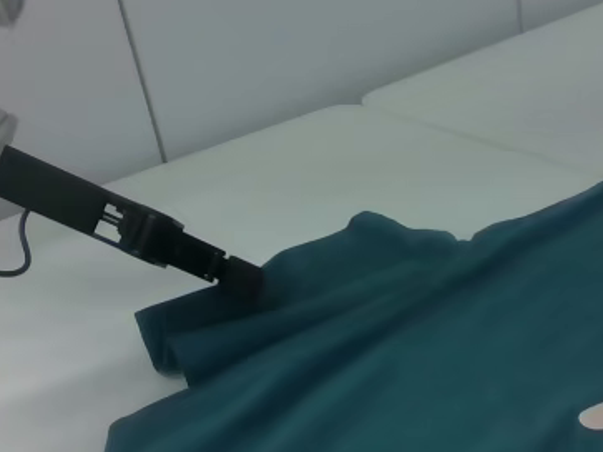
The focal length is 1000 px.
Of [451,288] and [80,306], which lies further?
[80,306]

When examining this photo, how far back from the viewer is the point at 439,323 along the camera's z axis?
50.8 centimetres

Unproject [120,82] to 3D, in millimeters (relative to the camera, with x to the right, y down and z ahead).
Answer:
(-156, -124, 871)

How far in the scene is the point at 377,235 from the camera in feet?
1.950

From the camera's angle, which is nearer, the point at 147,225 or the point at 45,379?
the point at 147,225

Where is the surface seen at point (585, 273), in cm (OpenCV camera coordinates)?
(14.9, 2.5, 52.6)

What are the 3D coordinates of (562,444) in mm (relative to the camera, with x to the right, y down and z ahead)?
(104, 87, 401)

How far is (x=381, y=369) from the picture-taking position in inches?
18.83

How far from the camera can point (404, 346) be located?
49.5 centimetres

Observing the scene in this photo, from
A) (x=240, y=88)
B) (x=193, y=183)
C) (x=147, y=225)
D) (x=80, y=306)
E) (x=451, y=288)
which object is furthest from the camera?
(x=240, y=88)

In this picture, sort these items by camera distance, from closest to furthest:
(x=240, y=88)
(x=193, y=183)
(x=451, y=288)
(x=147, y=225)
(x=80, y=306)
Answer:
(x=147, y=225), (x=451, y=288), (x=80, y=306), (x=193, y=183), (x=240, y=88)

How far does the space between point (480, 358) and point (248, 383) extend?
11.2 cm

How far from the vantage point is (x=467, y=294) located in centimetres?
53.0

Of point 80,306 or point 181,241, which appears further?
point 80,306

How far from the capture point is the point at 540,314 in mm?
496

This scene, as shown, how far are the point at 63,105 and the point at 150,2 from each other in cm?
11.4

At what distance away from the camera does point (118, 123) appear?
88.1 cm

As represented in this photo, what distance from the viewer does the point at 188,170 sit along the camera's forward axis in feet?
2.763

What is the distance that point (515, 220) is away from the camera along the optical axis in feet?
1.954

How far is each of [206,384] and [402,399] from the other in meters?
0.105

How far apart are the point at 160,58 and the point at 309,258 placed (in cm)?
36.2

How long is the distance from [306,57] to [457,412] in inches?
21.95

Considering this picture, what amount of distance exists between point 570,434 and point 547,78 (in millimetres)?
504
